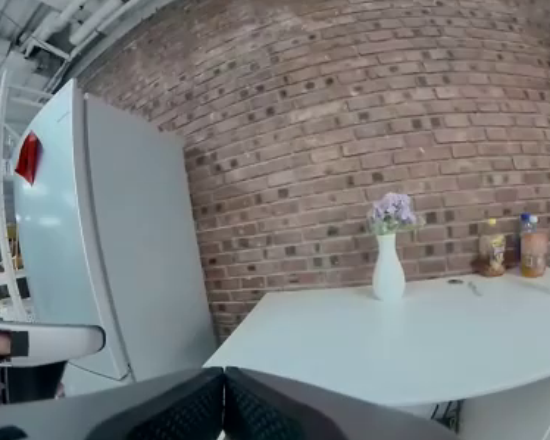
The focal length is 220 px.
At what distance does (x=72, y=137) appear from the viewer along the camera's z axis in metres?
0.404

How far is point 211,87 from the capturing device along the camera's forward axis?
972mm

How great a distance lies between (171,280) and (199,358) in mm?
361

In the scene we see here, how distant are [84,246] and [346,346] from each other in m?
0.640

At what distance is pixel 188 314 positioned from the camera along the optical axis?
0.754 m

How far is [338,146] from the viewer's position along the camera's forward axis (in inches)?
33.47

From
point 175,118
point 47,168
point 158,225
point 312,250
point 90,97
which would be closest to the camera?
point 47,168

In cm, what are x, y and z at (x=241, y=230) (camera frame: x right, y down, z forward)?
(-13.9, 4.2, 93.8)

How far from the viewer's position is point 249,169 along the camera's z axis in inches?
36.59

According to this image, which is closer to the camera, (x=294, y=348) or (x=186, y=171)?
(x=294, y=348)

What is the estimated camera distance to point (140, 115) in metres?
1.078

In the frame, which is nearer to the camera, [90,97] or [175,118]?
[90,97]

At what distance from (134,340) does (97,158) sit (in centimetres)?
51.9

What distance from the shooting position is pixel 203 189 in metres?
0.979

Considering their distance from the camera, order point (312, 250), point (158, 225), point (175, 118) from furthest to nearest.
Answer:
point (175, 118)
point (312, 250)
point (158, 225)

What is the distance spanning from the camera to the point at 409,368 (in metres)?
0.325

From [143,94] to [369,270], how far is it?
1.431m

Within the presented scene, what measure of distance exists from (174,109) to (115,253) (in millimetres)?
849

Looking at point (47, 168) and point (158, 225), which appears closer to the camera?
point (47, 168)

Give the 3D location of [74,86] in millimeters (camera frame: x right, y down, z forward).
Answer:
(-497, -388, 413)

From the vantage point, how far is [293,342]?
0.480m

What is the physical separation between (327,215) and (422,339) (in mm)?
536

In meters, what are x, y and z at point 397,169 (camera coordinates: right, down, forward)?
(0.448, -0.190, 0.802)
